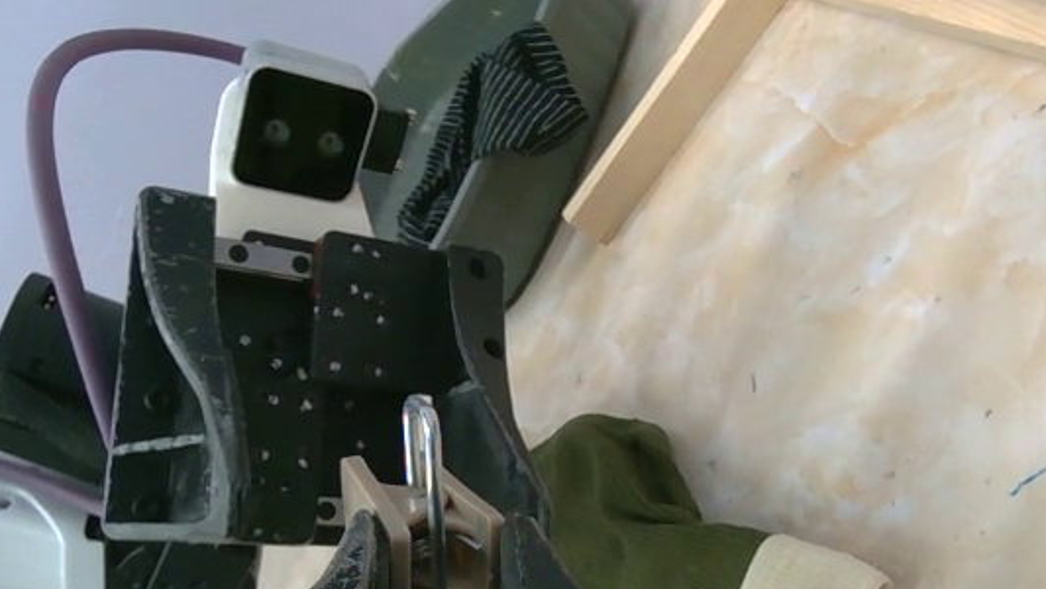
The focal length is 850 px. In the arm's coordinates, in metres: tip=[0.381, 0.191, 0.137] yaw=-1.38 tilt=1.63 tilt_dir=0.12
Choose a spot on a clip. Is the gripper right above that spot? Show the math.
Clip: pixel (438, 505)
Spot straight below the gripper: (464, 531)
Gap right in the picture ≈ 0.002 m
Gap up in the picture ≈ 0.002 m
Picture right, in the arm's axes = (cos(yaw), sin(yaw)) = (cos(-1.38), sin(-1.38)) = (0.190, -0.982)
Picture up, in the arm's axes = (-sin(yaw), cos(yaw)) = (0.982, 0.190)
Move = gap right · picture right + gap up · picture up = 0.002 · (0.190, -0.982) + 0.002 · (0.982, 0.190) = (0.002, -0.002) m
Target = tip + move = (0.381, 0.191) + (0.002, -0.002) = (0.383, 0.189) m
Length of the move = √(0.002² + (-0.002)²) = 0.003 m
Lined up (within 0.02 m)? 0.003 < 0.02, so yes
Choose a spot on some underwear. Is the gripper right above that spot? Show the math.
Underwear: pixel (636, 529)
Spot straight below the gripper: (464, 531)
Gap right in the picture ≈ -0.055 m, ignoring height (the point only appears right of the landing spot because of the viewpoint)
Gap up in the picture ≈ 0.086 m
Picture right, in the arm's axes = (cos(yaw), sin(yaw)) = (cos(-1.38), sin(-1.38)) = (0.190, -0.982)
Picture up, in the arm's axes = (-sin(yaw), cos(yaw)) = (0.982, 0.190)
Move = gap right · picture right + gap up · picture up = -0.055 · (0.190, -0.982) + 0.086 · (0.982, 0.190) = (0.074, 0.070) m
Target = tip + move = (0.381, 0.191) + (0.074, 0.070) = (0.455, 0.261) m
Length of the move = √(0.074² + 0.070²) = 0.102 m
Lined up (within 0.02 m)? 0.102 ≥ 0.02, so no
